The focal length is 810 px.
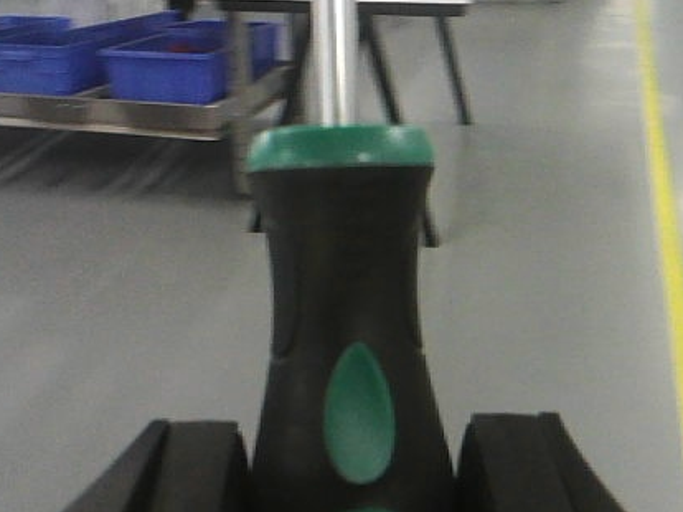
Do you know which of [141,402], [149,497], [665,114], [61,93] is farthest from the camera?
[665,114]

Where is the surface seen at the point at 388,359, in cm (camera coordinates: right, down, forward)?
(0.6, 1.3, 10.5)

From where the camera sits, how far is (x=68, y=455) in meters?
1.65

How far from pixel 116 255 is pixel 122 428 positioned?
77.0 cm

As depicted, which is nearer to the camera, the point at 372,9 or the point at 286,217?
the point at 286,217

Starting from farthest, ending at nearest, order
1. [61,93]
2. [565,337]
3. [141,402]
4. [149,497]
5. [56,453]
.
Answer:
[61,93]
[565,337]
[141,402]
[56,453]
[149,497]

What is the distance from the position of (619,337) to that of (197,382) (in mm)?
986

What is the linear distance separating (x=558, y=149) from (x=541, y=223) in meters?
0.60

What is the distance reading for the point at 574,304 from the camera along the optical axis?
6.700ft

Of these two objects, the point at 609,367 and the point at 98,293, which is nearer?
the point at 609,367

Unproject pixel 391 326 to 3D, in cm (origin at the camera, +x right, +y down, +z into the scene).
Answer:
(0.7, 0.9, 10.7)

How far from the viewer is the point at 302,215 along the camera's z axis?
105mm

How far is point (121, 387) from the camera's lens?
183.0 cm

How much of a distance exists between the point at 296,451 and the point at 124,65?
8.058 feet

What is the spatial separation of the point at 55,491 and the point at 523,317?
1.12 metres

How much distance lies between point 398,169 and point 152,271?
7.308ft

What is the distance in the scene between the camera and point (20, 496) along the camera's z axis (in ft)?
5.11

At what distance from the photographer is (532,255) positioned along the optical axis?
7.440 ft

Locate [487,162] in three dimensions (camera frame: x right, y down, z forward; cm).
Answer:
(50.7, -32.3, 282.8)

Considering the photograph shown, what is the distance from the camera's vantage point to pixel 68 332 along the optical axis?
2025 millimetres

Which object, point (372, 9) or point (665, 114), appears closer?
point (372, 9)

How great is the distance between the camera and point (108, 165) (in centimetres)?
293.5

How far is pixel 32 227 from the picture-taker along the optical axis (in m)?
2.53
